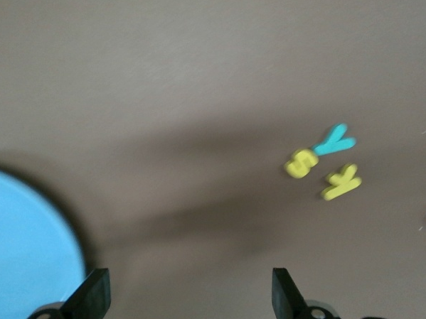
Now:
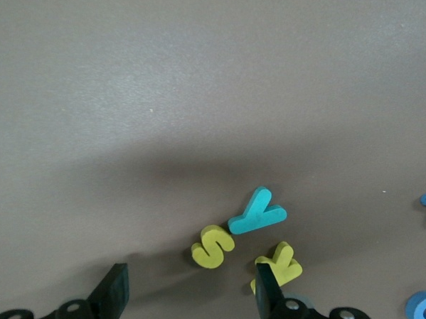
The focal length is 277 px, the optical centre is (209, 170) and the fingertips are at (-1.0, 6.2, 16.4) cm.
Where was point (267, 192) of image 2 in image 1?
[342, 127]
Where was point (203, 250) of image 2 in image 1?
[294, 165]
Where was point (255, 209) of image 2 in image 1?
[332, 138]
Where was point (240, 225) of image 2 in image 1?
[321, 149]
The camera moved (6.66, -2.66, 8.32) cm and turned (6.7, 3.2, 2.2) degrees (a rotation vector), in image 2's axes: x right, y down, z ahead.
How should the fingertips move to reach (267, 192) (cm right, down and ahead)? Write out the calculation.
Match in image 1: (342, 127)
Lens distortion: small
With the camera's turn undone = (342, 127) rotated by (-6.7, -3.2, -2.2) degrees = (321, 156)
Shift in x = 321 - 267 = 54 px
Pixels from centre = 321 - 209 = 112 px
Depth = (focal length * move right - pixels from centre * move ahead) / shift = (277 * 6.66 - 112 * 8.32) / 54 = (1844.82 - 931.84) / 54 = 912.98 / 54 = 16.9 cm
Right of the camera = (x - centre x) * depth / focal length = (267 - 209) * 16.9 / 277 = 3.5 cm
Down from the camera = (y - centre y) * depth / focal length = (192 - 170) * 16.9 / 277 = 1.3 cm
Offset = (right, down, depth) - fingertips = (3.5, 1.3, 16.9) - (-1.0, 6.2, 16.4) = (4.5, -4.9, 0.5) cm
Is that point where the fingertips would close? no
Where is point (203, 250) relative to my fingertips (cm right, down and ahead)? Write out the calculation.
Match in image 1: (294, 165)
Lens distortion: small
With the camera's turn undone = (294, 165) rotated by (-6.7, -3.2, -2.2) degrees = (278, 194)
Shift in x = 278 - 203 = 75 px
Pixels from centre = 278 - 209 = 69 px
Depth = (focal length * move right - pixels from centre * move ahead) / shift = (277 * 6.66 - 69 * 8.32) / 75 = (1844.82 - 574.08) / 75 = 1270.74 / 75 = 16.9 cm
Right of the camera = (x - centre x) * depth / focal length = (203 - 209) * 16.9 / 277 = -0.4 cm
Down from the camera = (y - centre y) * depth / focal length = (250 - 170) * 16.9 / 277 = 4.9 cm
Offset = (right, down, depth) - fingertips = (-0.4, 4.9, 16.9) - (-1.0, 6.2, 16.4) = (0.6, -1.3, 0.5) cm
Is that point where the fingertips would close? maybe
